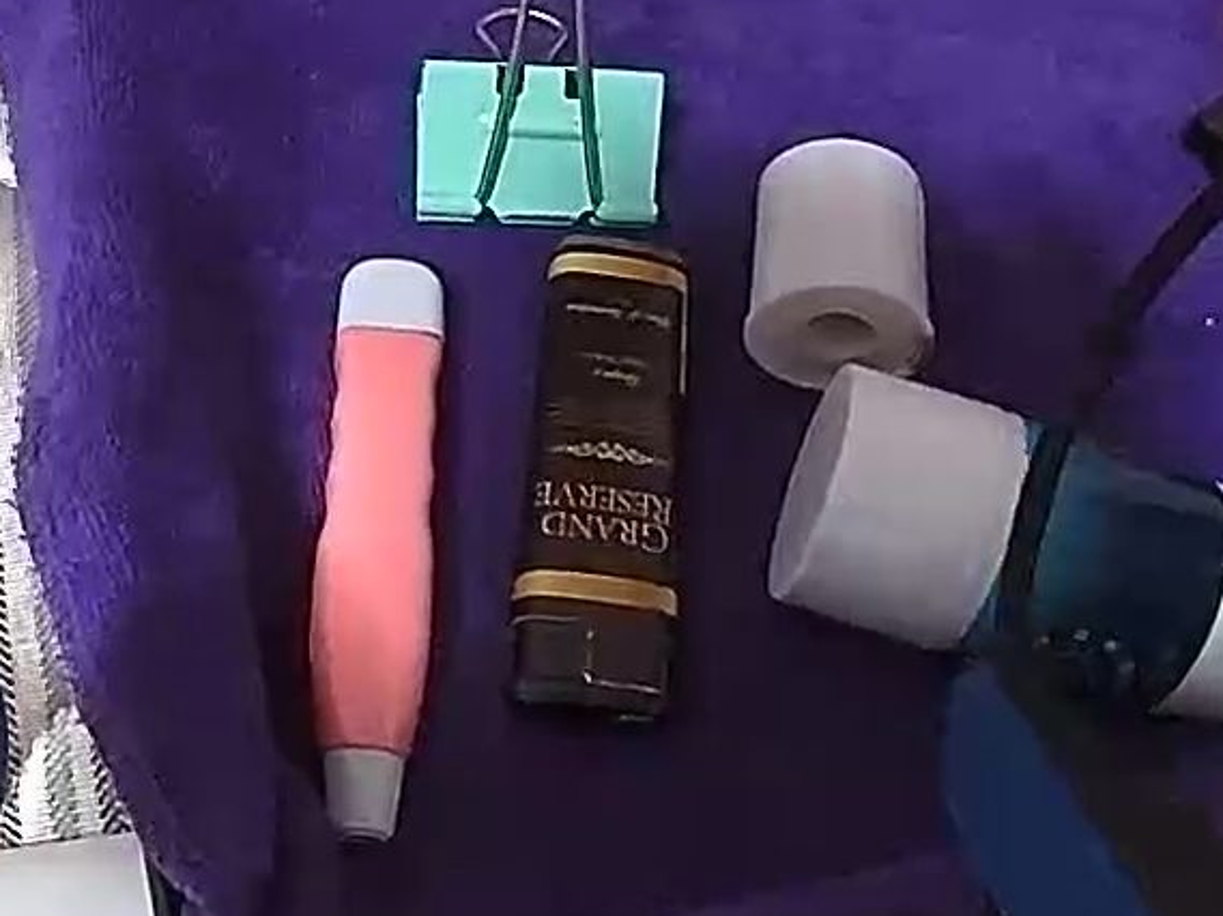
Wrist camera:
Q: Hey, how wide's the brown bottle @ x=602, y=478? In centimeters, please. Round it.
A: 2 centimeters
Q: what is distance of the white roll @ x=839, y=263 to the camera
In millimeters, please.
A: 196 millimeters
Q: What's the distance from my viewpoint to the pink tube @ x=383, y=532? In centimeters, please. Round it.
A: 18 centimeters
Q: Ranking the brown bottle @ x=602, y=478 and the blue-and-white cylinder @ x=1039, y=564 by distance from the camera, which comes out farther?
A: the brown bottle
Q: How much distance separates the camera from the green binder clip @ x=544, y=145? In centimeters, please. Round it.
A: 22 centimeters
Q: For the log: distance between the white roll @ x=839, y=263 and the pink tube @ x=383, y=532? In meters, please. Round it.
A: 0.08 meters
